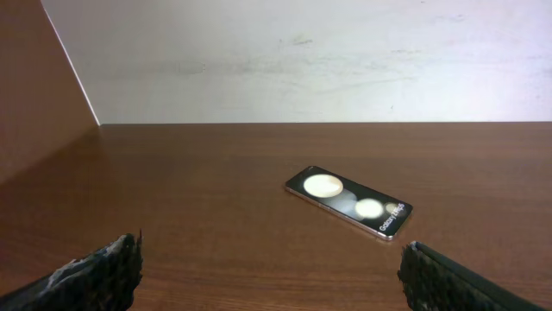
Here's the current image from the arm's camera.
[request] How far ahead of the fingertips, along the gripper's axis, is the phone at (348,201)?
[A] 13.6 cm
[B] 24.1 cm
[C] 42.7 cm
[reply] B
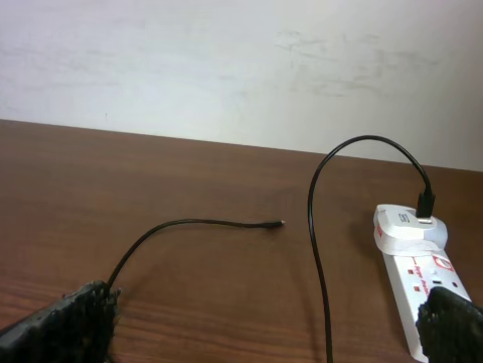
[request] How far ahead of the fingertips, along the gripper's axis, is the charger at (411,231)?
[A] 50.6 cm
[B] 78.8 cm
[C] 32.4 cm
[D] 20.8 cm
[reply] D
